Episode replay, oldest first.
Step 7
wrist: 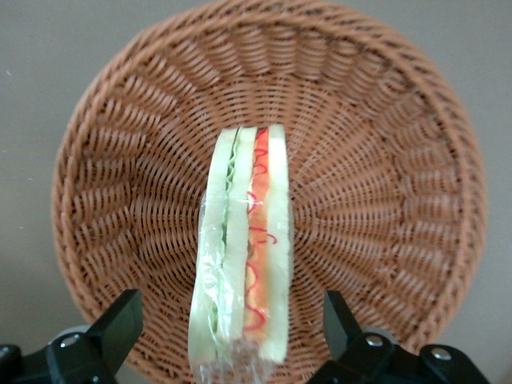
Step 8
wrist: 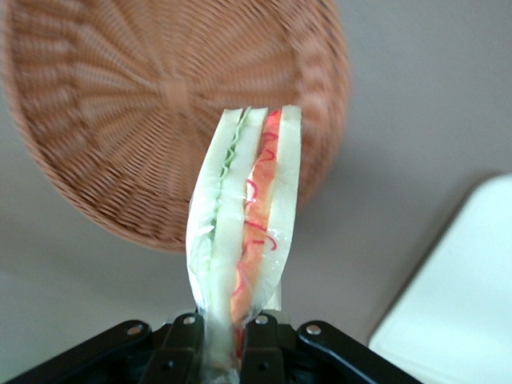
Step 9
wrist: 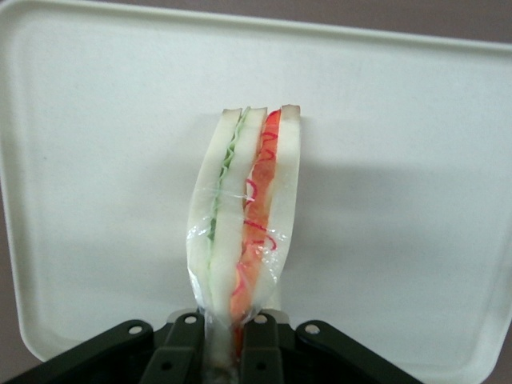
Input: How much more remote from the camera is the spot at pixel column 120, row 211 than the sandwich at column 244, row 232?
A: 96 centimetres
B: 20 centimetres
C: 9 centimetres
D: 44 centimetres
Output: C
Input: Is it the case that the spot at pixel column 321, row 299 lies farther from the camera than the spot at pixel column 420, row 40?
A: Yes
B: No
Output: A
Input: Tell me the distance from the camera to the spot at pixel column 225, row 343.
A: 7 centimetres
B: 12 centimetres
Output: B
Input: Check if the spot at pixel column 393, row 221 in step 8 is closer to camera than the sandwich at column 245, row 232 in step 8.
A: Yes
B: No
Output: B
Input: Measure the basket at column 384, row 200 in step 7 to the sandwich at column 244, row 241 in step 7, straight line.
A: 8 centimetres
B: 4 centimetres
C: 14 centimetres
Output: C
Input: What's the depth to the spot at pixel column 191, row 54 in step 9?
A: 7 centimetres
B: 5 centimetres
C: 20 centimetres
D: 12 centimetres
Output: C
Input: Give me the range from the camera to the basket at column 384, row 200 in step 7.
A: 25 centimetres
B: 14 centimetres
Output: A
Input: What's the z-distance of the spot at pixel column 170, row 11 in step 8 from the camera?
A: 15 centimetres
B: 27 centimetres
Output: B
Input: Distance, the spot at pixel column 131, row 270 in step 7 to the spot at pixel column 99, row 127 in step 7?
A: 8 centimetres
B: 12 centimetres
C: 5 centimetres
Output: B
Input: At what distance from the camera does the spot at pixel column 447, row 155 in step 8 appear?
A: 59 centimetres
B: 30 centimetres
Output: B
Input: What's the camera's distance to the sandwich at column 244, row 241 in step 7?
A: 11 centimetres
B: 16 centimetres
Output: B
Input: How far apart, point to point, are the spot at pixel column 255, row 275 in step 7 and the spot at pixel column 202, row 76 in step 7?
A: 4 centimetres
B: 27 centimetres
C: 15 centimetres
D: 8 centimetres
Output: C
